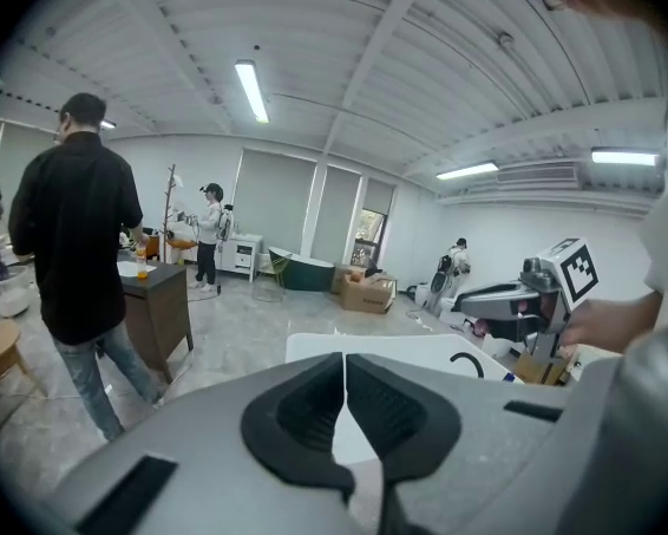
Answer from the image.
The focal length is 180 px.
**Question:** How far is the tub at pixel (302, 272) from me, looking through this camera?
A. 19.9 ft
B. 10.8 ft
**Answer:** B

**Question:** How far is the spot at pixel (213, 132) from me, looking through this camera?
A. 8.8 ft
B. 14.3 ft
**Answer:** A

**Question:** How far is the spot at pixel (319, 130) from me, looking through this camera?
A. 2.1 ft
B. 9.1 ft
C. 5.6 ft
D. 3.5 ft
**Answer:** B

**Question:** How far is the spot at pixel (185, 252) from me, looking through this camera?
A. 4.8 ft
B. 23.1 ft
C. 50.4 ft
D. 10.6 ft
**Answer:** D

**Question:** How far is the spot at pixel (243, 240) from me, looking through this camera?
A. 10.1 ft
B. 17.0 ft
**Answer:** A

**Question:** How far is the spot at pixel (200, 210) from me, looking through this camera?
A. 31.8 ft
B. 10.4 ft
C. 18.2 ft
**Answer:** B

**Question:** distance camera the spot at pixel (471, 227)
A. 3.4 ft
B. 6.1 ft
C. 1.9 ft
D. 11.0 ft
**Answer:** D

